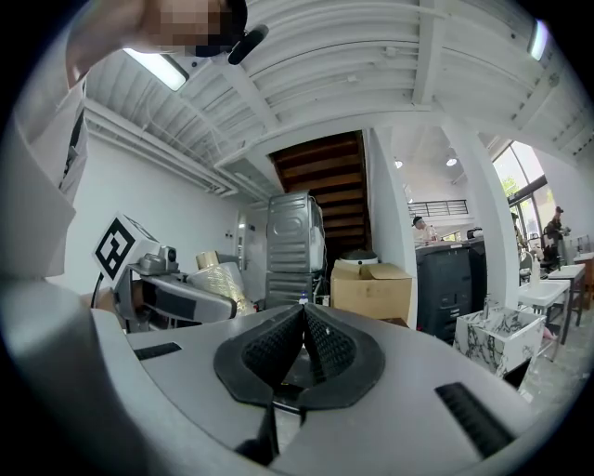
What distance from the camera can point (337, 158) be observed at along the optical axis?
5.953 feet

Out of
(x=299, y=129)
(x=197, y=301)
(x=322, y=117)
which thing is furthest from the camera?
(x=299, y=129)

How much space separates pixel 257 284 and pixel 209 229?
1.661 meters

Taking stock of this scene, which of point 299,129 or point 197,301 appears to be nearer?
point 197,301

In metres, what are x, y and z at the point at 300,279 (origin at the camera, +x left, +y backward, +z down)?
(0.017, -1.278, 0.403)

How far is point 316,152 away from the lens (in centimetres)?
172.9

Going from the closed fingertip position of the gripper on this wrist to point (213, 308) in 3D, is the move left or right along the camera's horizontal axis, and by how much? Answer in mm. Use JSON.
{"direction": "left", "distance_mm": 77}

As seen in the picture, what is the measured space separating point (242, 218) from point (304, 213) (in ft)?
7.049

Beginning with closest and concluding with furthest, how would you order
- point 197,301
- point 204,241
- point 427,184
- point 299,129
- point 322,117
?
point 197,301 → point 322,117 → point 299,129 → point 204,241 → point 427,184

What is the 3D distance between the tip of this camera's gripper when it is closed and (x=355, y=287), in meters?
0.870

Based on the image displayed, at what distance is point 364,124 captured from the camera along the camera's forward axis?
121.5cm

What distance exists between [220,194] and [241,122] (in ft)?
4.894

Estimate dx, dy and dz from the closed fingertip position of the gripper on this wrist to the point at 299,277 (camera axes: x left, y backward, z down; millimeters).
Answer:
(19, -1177, 333)

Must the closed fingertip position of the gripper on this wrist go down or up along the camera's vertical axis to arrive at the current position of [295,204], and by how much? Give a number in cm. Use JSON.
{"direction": "up", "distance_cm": 39.2}

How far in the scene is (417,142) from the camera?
354.2 cm

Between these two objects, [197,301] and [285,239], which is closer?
[197,301]

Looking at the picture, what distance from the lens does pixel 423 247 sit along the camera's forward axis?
1.043 metres

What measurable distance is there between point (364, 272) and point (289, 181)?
1740mm

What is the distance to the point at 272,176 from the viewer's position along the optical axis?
2.186 m

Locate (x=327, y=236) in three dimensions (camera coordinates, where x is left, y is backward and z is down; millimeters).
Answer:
(-518, -2858, 3)

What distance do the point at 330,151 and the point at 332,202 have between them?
2.676 ft

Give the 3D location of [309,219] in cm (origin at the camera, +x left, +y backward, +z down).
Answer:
(-7.3, -136.4, -16.3)

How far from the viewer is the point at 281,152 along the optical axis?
187.6 cm

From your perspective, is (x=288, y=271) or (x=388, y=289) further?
(x=288, y=271)

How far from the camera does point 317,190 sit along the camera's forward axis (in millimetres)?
2172

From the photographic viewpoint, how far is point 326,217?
8.189 feet

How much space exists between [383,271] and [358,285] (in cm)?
31.2
